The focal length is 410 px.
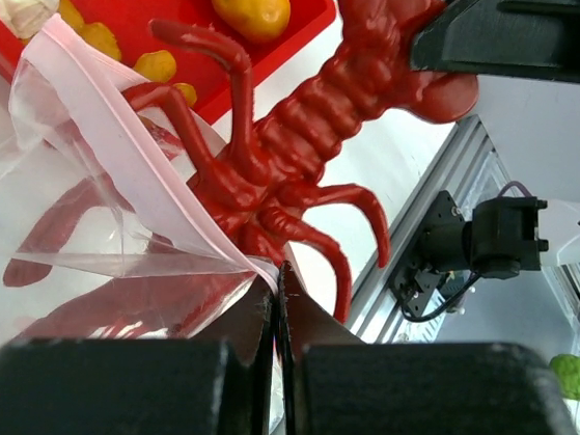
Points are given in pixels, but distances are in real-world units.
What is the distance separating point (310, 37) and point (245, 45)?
77mm

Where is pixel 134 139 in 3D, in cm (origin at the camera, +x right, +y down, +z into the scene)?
(-5.4, -2.7, 13.8)

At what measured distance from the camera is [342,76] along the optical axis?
0.564ft

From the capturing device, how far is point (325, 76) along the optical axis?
0.572 feet

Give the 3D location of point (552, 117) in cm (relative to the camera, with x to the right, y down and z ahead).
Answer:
(43.2, -16.4, 67.3)

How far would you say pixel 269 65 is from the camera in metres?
0.334

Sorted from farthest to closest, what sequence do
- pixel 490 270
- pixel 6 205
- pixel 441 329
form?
pixel 441 329 → pixel 490 270 → pixel 6 205

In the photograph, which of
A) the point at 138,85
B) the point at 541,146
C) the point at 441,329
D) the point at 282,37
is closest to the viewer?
the point at 138,85

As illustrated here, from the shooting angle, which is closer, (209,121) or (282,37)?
(209,121)

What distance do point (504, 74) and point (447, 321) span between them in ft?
1.550

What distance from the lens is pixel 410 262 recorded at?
0.526 meters

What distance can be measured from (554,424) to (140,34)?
392 millimetres

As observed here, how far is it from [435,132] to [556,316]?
481 millimetres

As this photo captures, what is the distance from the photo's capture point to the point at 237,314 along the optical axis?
9.7 centimetres

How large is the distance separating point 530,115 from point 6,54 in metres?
0.736

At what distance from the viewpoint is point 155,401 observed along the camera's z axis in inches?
1.23

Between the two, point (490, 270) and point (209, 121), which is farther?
point (490, 270)

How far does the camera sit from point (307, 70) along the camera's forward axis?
1.571 ft

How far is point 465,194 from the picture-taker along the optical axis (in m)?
0.658

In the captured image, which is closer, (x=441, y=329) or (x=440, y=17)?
(x=440, y=17)

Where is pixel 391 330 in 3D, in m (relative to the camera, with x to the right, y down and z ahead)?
(0.123, 0.137, 0.493)

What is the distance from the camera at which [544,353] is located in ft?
2.465

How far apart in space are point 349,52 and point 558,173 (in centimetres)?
72.1
